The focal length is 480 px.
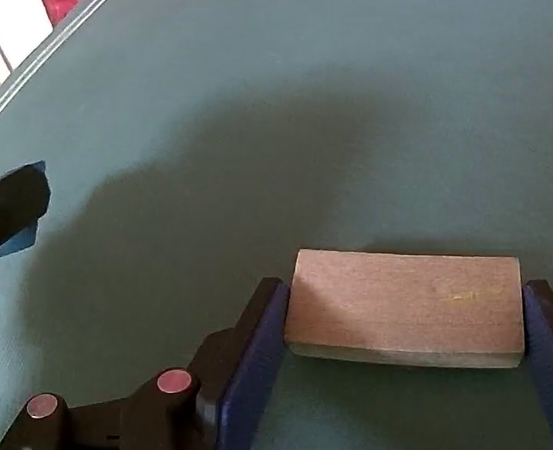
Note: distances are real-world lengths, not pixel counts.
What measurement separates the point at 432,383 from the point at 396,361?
0.063 feet

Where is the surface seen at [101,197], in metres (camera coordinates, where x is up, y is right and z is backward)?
(0.011, -0.085, -0.218)

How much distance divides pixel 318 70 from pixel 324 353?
0.491ft

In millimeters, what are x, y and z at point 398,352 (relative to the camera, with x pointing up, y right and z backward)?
(-31, 28, -108)

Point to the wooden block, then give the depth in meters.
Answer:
(405, 319), 0.111 meters

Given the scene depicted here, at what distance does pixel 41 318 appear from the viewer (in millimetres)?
186

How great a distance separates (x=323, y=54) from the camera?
0.23 meters

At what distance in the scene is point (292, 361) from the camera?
0.460ft

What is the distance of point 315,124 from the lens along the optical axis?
199mm

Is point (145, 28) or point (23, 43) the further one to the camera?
point (23, 43)

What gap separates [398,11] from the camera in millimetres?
235

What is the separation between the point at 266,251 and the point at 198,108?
102mm

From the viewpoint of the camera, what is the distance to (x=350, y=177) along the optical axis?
17.5cm

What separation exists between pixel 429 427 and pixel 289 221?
0.284 ft

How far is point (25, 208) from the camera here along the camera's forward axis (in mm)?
150

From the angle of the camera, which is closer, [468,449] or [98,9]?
[468,449]

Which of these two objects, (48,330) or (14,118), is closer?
(48,330)

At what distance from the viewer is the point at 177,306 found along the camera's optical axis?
6.55 inches
